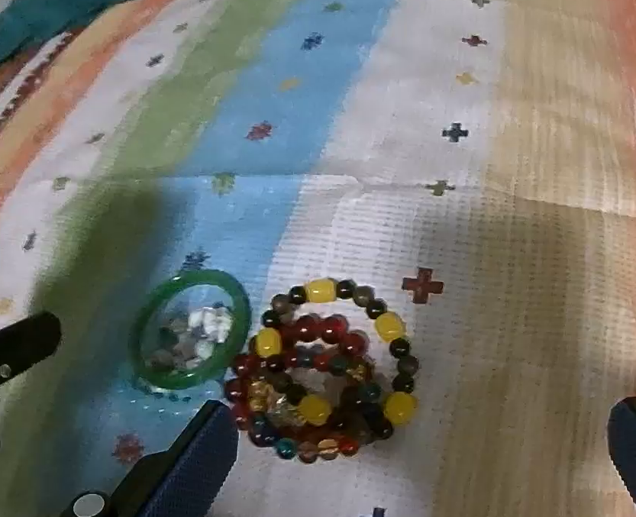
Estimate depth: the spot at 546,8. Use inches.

13.4 inches.

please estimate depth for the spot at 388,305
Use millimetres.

226 millimetres.

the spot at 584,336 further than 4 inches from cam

Yes.

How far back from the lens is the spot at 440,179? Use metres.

0.259 metres.

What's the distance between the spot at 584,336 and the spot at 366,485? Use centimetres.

12.0 centimetres.

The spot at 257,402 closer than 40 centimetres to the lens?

Yes.

